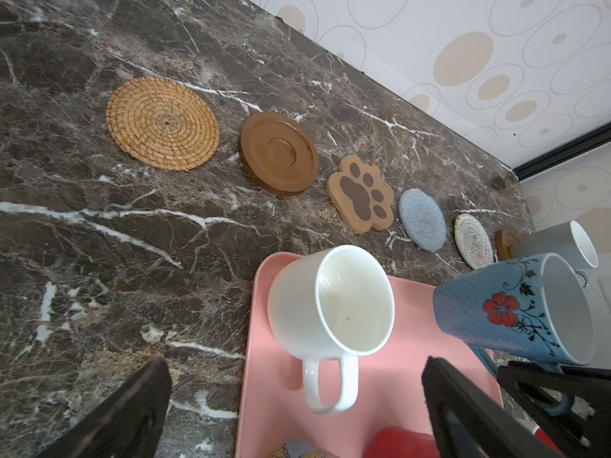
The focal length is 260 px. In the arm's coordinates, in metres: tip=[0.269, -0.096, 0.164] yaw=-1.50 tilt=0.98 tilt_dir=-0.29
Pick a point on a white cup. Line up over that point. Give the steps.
White cup: pixel (332, 299)
Going straight down, the gripper lands at: (208, 365)
Error right in the picture ≈ 0.127 m
Error up in the picture ≈ 0.060 m
Picture right, in the arm's axes = (cos(yaw), sin(yaw)) = (cos(-1.50), sin(-1.50)) = (0.071, -0.997)
Picture up, in the arm's axes = (-sin(yaw), cos(yaw)) = (0.997, 0.071)
Move = error right × picture right + error up × picture up = 0.127 × (0.071, -0.997) + 0.060 × (0.997, 0.071) = (0.069, -0.122) m
Goal = tip + move = (0.269, -0.096) + (0.069, -0.122) = (0.338, -0.218) m
Distance to move = √(0.069² + (-0.122)²) = 0.140 m
Lined up before moving (within 0.02 m)? 0.140 ≥ 0.02, so no
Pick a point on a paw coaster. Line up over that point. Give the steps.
Paw coaster: pixel (362, 196)
Going straight down, the gripper lands at: (208, 365)
Error right in the picture ≈ 0.189 m
Error up in the picture ≈ 0.204 m
Picture right, in the arm's axes = (cos(yaw), sin(yaw)) = (cos(-1.50), sin(-1.50)) = (0.071, -0.997)
Picture up, in the arm's axes = (-sin(yaw), cos(yaw)) = (0.997, 0.071)
Move = error right × picture right + error up × picture up = 0.189 × (0.071, -0.997) + 0.204 × (0.997, 0.071) = (0.217, -0.174) m
Goal = tip + move = (0.269, -0.096) + (0.217, -0.174) = (0.486, -0.270) m
Distance to move = √(0.217² + (-0.174)²) = 0.278 m
Lined up before moving (within 0.02 m)? 0.278 ≥ 0.02, so no
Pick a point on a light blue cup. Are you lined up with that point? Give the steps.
Light blue cup: pixel (512, 307)
Going straight down, the gripper lands at: (208, 365)
Error right in the picture ≈ 0.205 m
Error up in the picture ≈ 0.039 m
Picture right, in the arm's axes = (cos(yaw), sin(yaw)) = (cos(-1.50), sin(-1.50)) = (0.071, -0.997)
Picture up, in the arm's axes = (-sin(yaw), cos(yaw)) = (0.997, 0.071)
Move = error right × picture right + error up × picture up = 0.205 × (0.071, -0.997) + 0.039 × (0.997, 0.071) = (0.053, -0.202) m
Goal = tip + move = (0.269, -0.096) + (0.053, -0.202) = (0.322, -0.298) m
Distance to move = √(0.053² + (-0.202)²) = 0.209 m
Lined up (within 0.02 m)? 0.209 ≥ 0.02, so no
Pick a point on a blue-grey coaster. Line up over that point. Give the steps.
Blue-grey coaster: pixel (421, 215)
Going straight down, the gripper lands at: (208, 365)
Error right in the picture ≈ 0.313 m
Error up in the picture ≈ 0.203 m
Picture right, in the arm's axes = (cos(yaw), sin(yaw)) = (cos(-1.50), sin(-1.50)) = (0.071, -0.997)
Picture up, in the arm's axes = (-sin(yaw), cos(yaw)) = (0.997, 0.071)
Move = error right × picture right + error up × picture up = 0.313 × (0.071, -0.997) + 0.203 × (0.997, 0.071) = (0.225, -0.298) m
Goal = tip + move = (0.269, -0.096) + (0.225, -0.298) = (0.494, -0.394) m
Distance to move = √(0.225² + (-0.298)²) = 0.373 m
Lined up before moving (within 0.02 m)? 0.373 ≥ 0.02, so no
